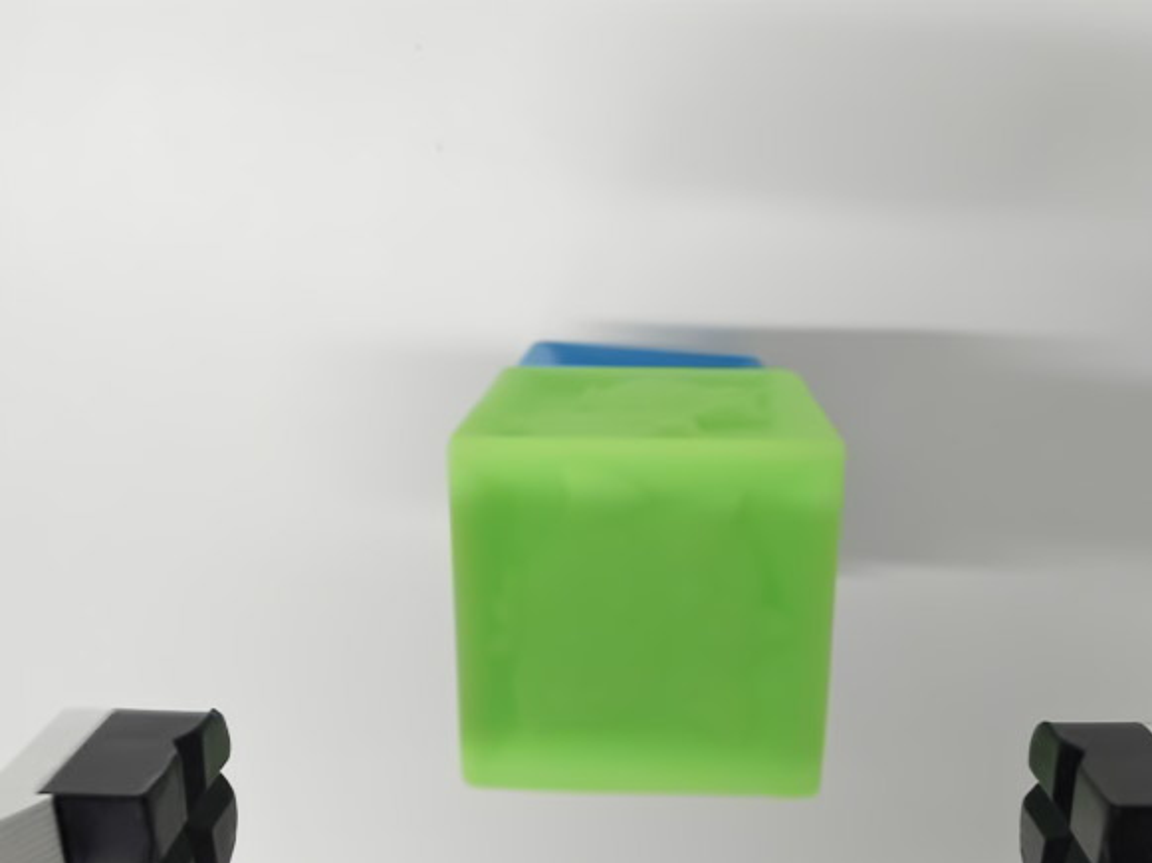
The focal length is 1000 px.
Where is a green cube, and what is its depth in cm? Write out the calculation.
Location: (645, 514)
Edges: (455, 577), (833, 583)
Size in pixels = √((833 - 455)² + (583 - 577)²) = 378 px
Actual size ≈ 5.2 cm
Depth = focal length · actual size / size in pixels = 1000 · 5.2 / 378 = 13.8 cm
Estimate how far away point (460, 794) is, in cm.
26.7
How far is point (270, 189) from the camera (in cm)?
22.5
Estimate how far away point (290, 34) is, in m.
0.217
